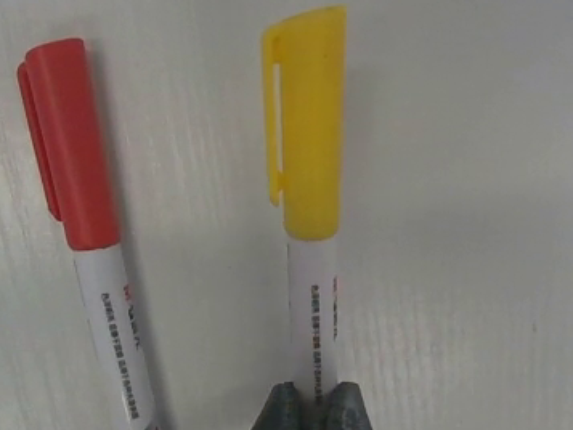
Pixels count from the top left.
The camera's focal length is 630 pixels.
Measured point to point, the red cap located at (55, 85) and the yellow cap located at (305, 44) are 2.1 inches apart.
The yellow cap located at (305, 44) has a depth from the camera of 4.1 inches.
The range from the camera to the red cap located at (55, 85) is 4.8 inches.
The span of the red cap located at (55, 85) from edge to edge is 0.5 inches.
Measured end to end, the red cap located at (55, 85) is approximately 1.6 inches.
